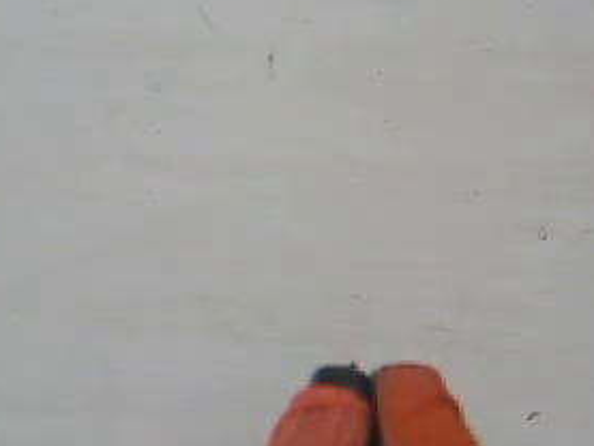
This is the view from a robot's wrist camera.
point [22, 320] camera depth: 39.3 cm
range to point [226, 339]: 37.7 cm
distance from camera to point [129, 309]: 39.3 cm
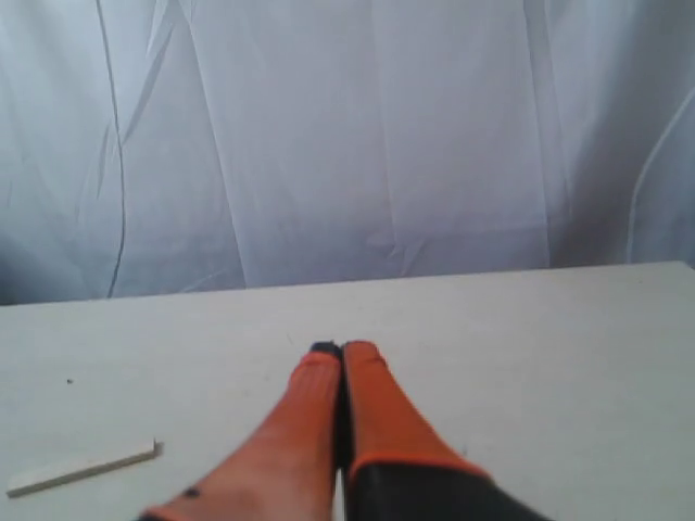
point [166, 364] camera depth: 57.8 cm
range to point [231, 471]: 6.9 cm
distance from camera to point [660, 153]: 73.1 cm
